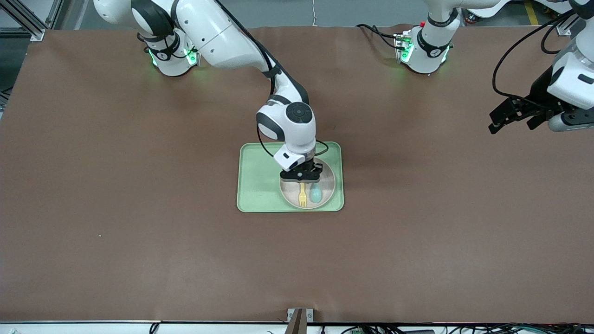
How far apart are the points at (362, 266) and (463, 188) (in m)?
0.469
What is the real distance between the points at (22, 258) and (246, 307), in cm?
78.0
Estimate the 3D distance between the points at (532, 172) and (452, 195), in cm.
32.2
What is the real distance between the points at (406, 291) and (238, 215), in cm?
61.6
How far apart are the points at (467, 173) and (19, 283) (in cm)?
159.2
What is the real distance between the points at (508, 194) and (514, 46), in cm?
69.5
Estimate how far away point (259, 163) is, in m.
1.153
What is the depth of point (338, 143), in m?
1.174
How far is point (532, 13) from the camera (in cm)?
246.6
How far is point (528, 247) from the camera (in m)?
1.028
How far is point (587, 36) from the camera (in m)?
0.455
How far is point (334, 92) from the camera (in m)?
1.262
